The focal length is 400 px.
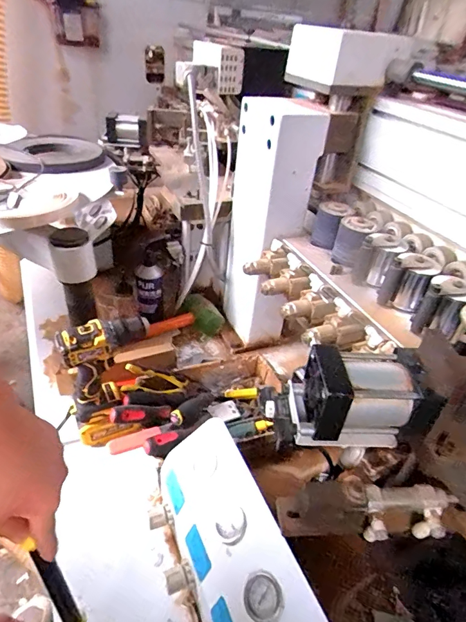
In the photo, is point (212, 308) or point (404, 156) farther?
point (212, 308)

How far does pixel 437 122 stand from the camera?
2.007ft

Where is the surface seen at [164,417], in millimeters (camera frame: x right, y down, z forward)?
(-123, 191, 715)

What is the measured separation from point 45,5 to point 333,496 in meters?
1.692

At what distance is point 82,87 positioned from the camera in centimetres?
156.3

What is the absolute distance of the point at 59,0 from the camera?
4.148 ft

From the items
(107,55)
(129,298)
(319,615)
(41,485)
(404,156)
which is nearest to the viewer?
(41,485)

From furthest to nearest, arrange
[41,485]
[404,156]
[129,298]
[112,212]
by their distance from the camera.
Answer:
[112,212] → [129,298] → [404,156] → [41,485]

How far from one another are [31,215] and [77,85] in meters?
1.092

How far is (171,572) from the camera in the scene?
1.791 feet

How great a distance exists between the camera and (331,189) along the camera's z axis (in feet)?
2.797

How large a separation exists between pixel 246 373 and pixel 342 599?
425 mm

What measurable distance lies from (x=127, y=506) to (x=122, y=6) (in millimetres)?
1832

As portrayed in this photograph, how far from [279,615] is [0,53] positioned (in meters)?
1.525

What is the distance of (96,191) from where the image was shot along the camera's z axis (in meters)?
0.872

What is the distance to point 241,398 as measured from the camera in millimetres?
823

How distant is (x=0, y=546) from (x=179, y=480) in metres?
0.883

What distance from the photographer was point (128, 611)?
0.551 meters

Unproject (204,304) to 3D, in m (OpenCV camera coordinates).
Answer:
(-0.074, -0.017, 1.023)

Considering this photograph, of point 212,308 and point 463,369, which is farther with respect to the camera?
point 212,308

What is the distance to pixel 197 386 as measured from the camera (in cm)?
84.0

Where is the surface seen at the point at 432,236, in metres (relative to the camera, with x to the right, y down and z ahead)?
(0.334, -0.125, 0.666)

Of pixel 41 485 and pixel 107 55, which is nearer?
pixel 41 485
